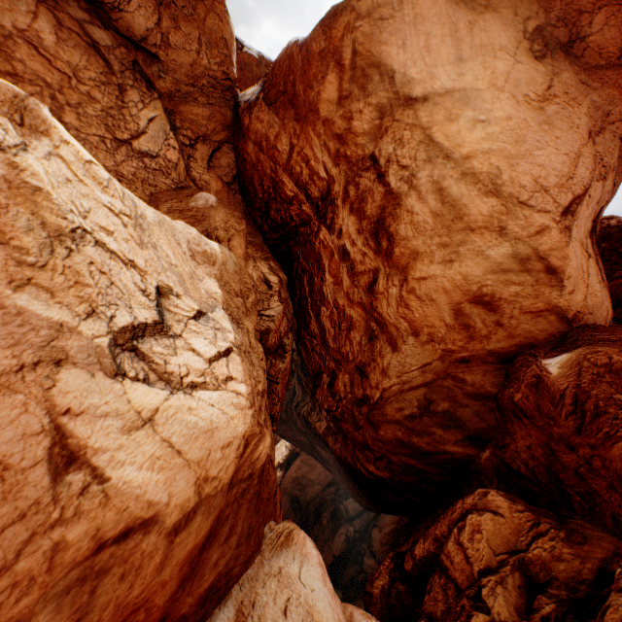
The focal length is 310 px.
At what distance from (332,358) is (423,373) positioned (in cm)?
470

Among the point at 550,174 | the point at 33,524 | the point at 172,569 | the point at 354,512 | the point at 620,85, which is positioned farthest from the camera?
the point at 354,512

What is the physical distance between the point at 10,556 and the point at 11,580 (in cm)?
27

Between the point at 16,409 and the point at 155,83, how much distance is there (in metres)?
16.6

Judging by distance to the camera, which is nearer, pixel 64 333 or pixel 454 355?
pixel 64 333

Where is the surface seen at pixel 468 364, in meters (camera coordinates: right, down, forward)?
(6.41, 2.19, 12.62)

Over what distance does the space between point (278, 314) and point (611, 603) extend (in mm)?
13647

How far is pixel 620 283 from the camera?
2159cm

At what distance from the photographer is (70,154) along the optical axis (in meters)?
5.43

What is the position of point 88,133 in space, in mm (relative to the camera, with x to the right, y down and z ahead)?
(-8256, -6594, 11562)

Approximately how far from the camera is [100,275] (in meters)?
5.02

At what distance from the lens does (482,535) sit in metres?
9.08

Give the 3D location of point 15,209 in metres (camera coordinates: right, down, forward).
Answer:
(-3.90, -1.34, 4.09)

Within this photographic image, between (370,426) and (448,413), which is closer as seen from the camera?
(448,413)

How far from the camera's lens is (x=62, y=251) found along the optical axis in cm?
450

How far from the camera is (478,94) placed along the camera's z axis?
10734 millimetres

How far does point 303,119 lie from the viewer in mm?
14180

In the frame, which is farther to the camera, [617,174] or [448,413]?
[617,174]

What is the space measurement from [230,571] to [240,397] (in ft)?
10.8

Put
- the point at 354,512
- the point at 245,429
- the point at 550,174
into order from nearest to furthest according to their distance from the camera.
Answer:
the point at 245,429
the point at 550,174
the point at 354,512

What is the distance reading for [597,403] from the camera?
9906 mm

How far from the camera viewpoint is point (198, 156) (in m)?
16.5

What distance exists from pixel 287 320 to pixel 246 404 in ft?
35.9
